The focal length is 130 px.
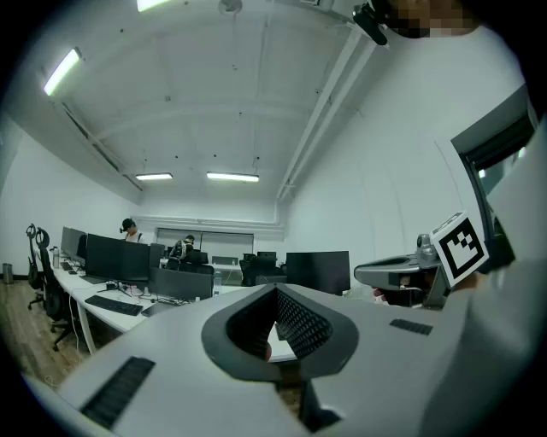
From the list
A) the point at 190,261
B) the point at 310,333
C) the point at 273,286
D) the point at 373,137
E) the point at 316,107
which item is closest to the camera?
the point at 310,333

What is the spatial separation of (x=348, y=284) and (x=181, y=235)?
4858 mm

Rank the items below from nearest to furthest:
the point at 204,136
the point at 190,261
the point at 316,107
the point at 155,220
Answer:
1. the point at 316,107
2. the point at 190,261
3. the point at 204,136
4. the point at 155,220

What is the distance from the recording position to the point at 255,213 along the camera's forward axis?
4010mm

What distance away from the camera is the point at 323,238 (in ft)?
6.443

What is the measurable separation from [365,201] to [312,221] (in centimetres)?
126.6

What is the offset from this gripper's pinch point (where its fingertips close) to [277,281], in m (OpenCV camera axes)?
(0.034, 0.466, 0.909)

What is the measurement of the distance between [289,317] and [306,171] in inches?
121.94

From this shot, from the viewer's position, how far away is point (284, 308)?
0.091 metres

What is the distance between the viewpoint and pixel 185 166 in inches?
122.60

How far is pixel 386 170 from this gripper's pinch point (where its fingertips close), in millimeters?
1399

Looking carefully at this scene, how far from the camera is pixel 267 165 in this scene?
3.235m

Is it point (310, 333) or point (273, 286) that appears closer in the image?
point (310, 333)

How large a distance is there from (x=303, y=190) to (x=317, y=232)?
117.8 centimetres

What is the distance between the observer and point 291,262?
978 mm

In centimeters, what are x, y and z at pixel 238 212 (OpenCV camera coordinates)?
(-107.6, -20.6, 395.4)

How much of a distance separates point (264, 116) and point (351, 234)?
94.69 inches

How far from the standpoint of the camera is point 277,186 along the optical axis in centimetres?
410.9

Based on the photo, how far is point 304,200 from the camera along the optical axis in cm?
284.7

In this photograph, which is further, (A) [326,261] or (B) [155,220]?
(B) [155,220]

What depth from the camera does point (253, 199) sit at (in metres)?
4.109

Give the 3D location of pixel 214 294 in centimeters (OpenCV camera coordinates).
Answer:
(-53.8, 70.2, 105.2)

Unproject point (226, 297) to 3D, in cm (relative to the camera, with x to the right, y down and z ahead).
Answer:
(-3.4, 5.9, 8.5)

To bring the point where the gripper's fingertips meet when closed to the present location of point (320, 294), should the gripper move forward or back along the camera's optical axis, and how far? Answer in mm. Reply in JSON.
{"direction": "back", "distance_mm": 21}

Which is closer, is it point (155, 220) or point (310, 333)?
point (310, 333)

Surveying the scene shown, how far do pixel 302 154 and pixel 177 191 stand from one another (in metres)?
4.197

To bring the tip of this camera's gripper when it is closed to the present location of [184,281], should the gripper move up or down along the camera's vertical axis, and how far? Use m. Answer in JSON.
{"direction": "down", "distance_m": 0.473}
